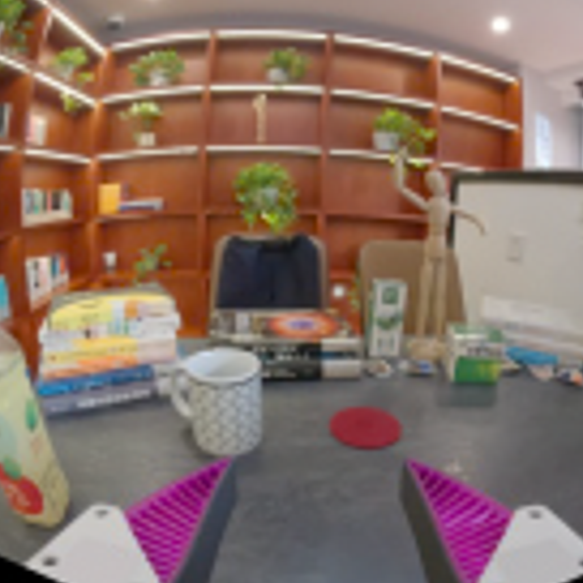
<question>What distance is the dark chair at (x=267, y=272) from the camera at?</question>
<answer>about 118.9 cm</answer>
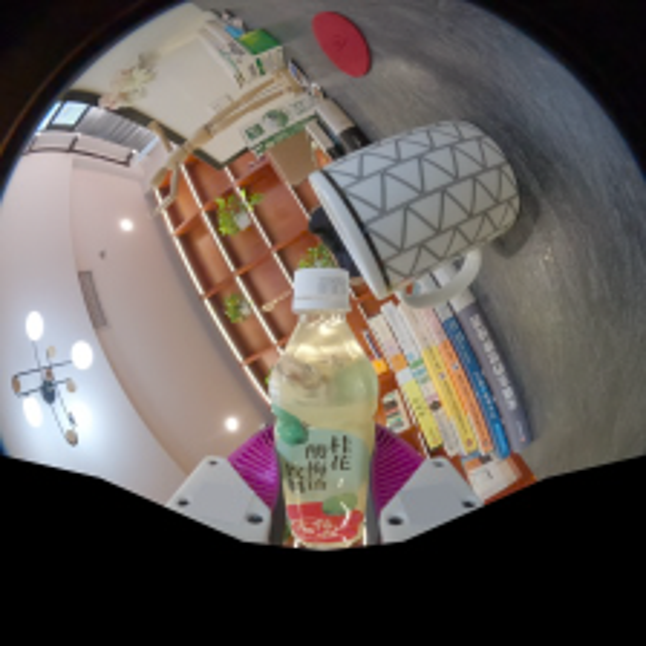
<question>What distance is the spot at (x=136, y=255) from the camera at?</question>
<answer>about 185.1 cm</answer>
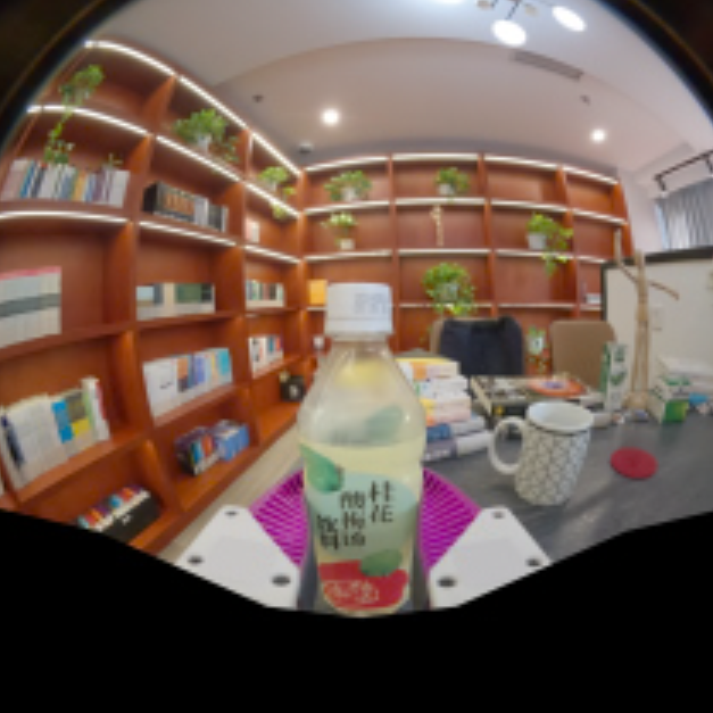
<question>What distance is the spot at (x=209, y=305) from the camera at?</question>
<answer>about 160.4 cm</answer>
